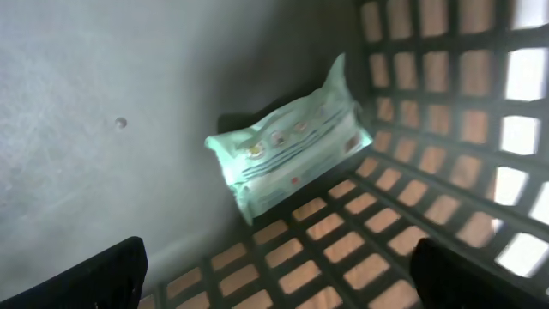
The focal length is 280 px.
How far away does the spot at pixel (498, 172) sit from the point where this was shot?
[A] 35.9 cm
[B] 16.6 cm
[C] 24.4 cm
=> B
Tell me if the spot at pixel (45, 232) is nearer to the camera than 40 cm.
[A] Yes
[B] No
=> A
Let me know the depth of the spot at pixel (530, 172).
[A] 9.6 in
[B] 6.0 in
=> B
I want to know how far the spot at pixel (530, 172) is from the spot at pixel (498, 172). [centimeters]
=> 1.5 cm.
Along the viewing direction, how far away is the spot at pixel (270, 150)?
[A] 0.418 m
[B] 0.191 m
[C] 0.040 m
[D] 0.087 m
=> B
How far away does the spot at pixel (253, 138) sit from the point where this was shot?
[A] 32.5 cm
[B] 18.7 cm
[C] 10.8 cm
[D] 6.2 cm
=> B
